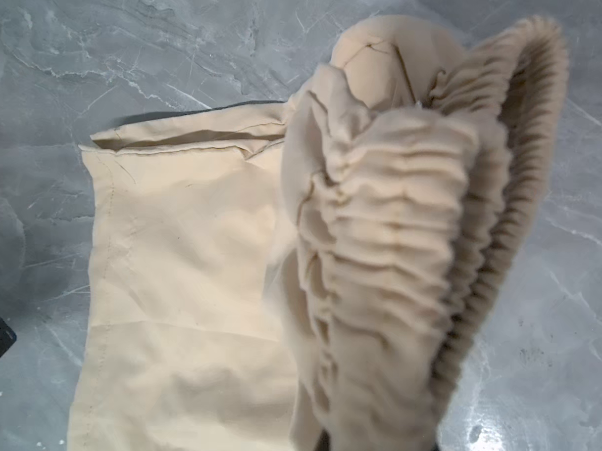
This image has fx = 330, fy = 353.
lens-to-point (123,233) distance	400 millimeters.
point (238,290) distance from lens	339 millimeters.
depth to point (310,51)	338 millimeters.
distance from camera to point (396,413)	64 millimeters.
